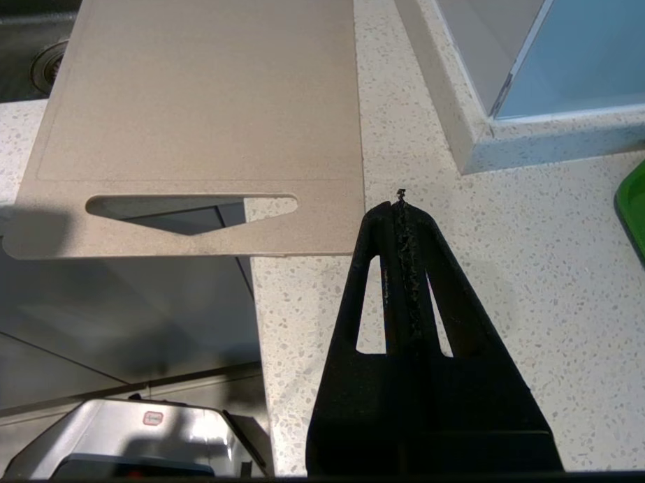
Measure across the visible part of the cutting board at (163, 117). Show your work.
Physical size ≈ 25.1 cm
Edge pixels: (42, 119), (358, 115)
Size in the image = √((358 - 42)² + (119 - 115)²) = 316 px
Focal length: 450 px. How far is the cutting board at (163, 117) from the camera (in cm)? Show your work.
Depth = focal length × physical size / size in the image = 450 × 25.1 / 316 = 35.7 cm
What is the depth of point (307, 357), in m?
0.283
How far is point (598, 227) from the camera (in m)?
0.359
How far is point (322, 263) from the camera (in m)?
0.317
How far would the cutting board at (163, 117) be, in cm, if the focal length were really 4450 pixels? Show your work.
Depth = focal length × physical size / size in the image = 4450 × 25.1 / 316 = 353.5 cm
